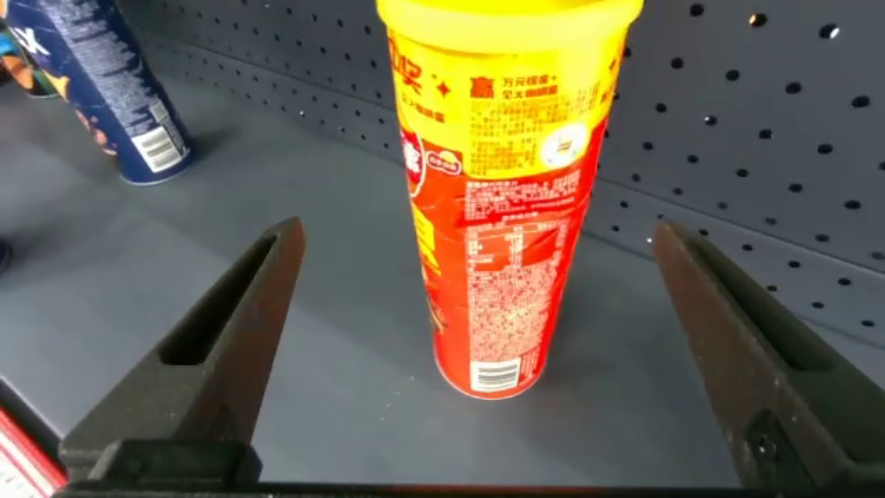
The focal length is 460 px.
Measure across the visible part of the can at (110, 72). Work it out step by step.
Physical size ≈ 6.2 cm
Edge pixels: (68, 101), (141, 51)
Size in pixels = sqrt((141 - 68)^2 + (101 - 51)^2) = 88 px
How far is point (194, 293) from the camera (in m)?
0.307
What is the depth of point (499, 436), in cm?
24.1
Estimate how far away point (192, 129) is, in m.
0.434
